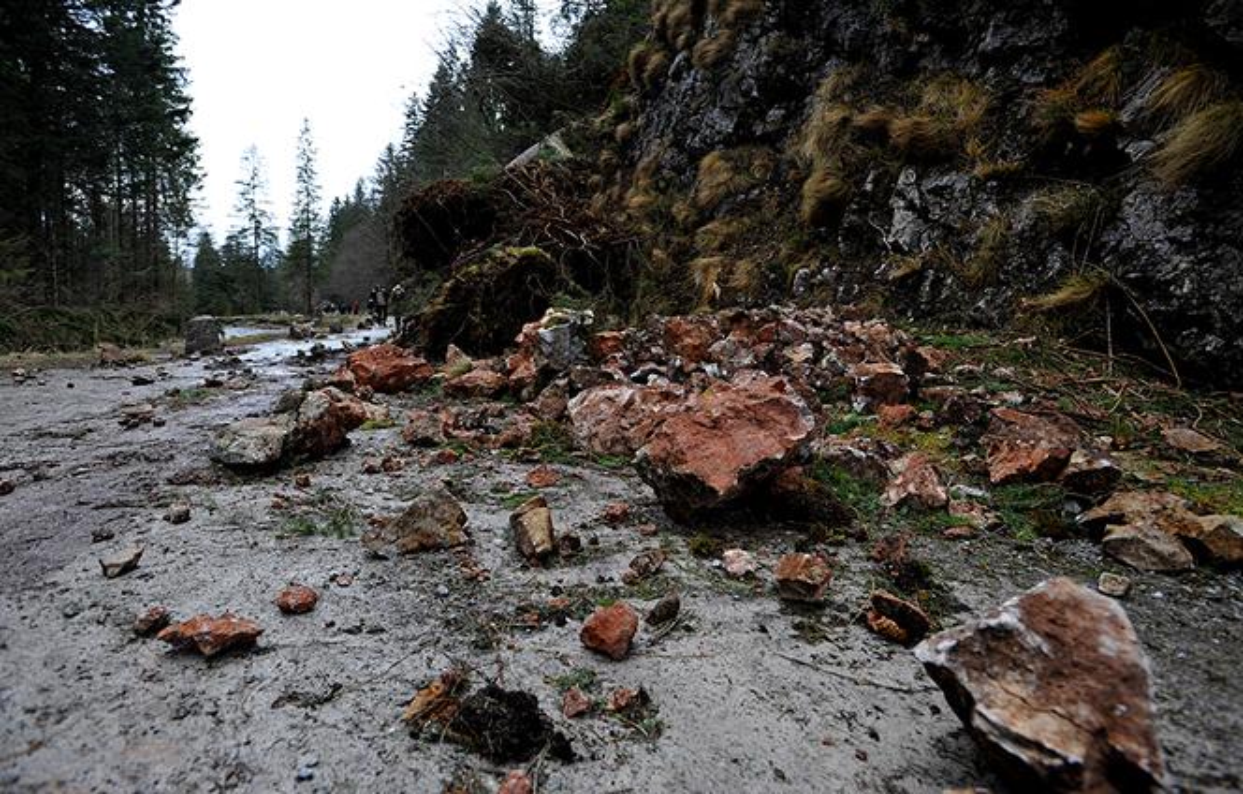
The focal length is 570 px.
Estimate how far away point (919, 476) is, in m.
2.38
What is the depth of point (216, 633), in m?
1.45
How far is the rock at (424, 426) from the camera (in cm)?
349.0
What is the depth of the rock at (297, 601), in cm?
165.3
